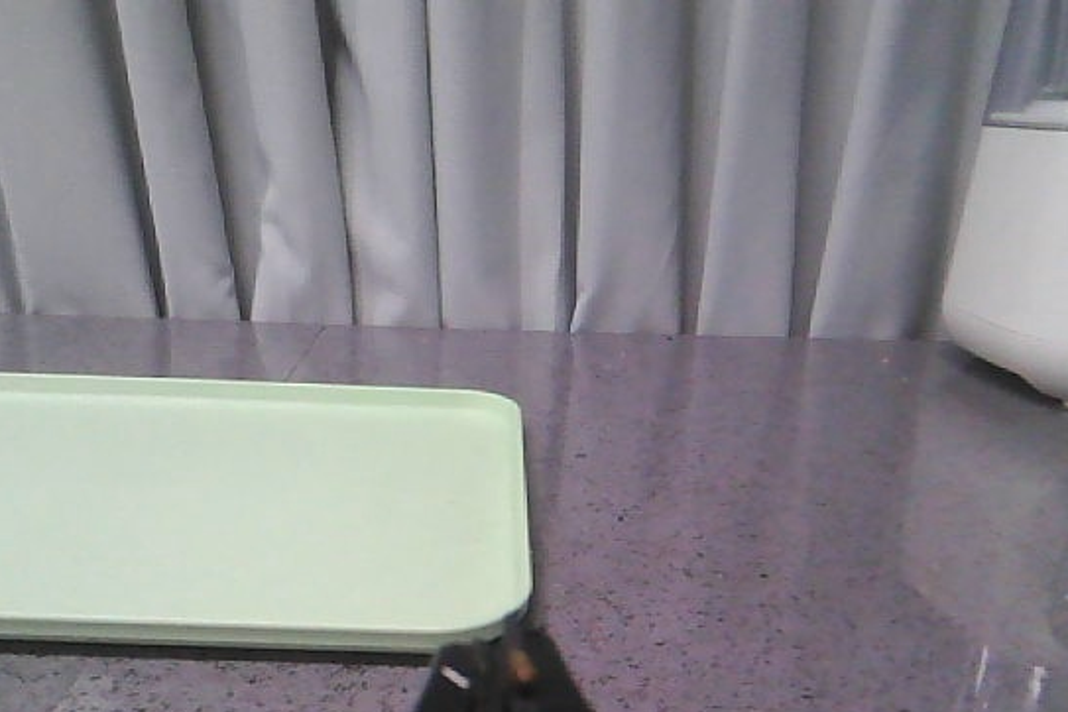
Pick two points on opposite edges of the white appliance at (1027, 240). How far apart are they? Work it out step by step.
Actual size ≈ 15.0 cm
Endpoints: (1027, 126), (1027, 382)
Apparent size = 382 - 126 = 256 px
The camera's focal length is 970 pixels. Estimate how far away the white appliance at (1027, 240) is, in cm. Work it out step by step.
Depth = focal length · actual size / apparent size = 970 · 15.0 / 256 = 56.8 cm
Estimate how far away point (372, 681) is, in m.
0.301
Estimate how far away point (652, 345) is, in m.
0.721
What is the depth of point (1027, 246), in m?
0.575
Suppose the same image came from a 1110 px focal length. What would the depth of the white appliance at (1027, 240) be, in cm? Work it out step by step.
Depth = focal length · actual size / apparent size = 1110 · 15.0 / 256 = 65.0 cm
